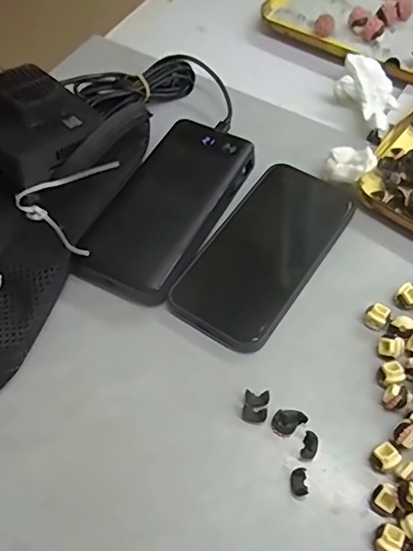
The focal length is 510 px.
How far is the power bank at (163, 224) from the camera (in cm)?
39.2
